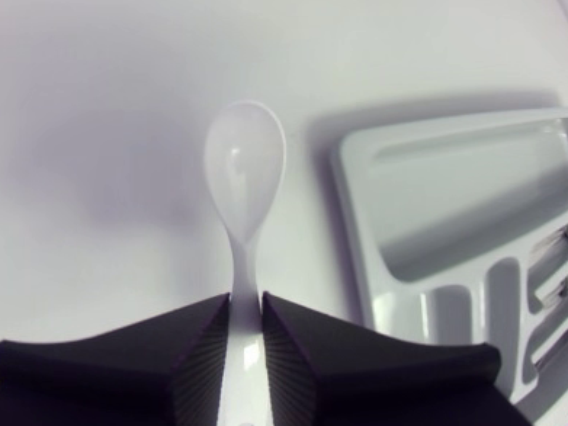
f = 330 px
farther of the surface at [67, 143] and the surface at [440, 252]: The surface at [440, 252].
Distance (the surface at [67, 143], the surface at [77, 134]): 0.3 inches.
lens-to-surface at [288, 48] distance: 7.4 inches.
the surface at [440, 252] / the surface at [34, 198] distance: 9.7 inches.
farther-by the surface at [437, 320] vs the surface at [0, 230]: 2.5 inches.
